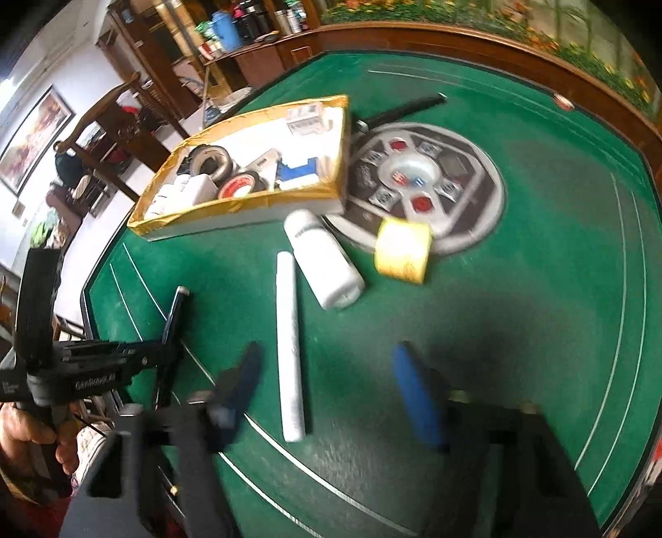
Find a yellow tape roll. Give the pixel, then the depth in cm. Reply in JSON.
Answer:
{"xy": [402, 250], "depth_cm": 15.7}

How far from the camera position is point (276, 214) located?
0.232m

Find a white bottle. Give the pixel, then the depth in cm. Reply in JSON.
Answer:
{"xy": [325, 261], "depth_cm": 17.0}

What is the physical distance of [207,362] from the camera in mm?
197

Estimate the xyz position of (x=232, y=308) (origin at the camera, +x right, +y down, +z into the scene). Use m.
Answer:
(-0.086, 0.027, 0.213)

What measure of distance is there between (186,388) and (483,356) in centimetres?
24.6

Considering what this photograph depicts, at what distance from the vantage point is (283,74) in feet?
1.455

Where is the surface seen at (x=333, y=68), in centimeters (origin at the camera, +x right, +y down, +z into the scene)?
(0.8, -45.0, 41.0)

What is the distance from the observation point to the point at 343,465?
5.50 inches

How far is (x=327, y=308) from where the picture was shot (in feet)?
0.577

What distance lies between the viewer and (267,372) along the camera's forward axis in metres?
0.181

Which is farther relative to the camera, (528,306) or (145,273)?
(145,273)

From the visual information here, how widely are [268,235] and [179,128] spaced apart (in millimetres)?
973

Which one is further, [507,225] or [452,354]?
[507,225]

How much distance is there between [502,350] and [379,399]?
0.094 meters

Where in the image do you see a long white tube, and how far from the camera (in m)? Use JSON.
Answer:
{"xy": [291, 352], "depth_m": 0.169}

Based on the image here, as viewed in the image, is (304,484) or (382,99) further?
(382,99)

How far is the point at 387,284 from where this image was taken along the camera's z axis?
18.7cm

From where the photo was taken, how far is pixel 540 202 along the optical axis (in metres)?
0.179

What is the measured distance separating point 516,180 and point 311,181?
209 mm
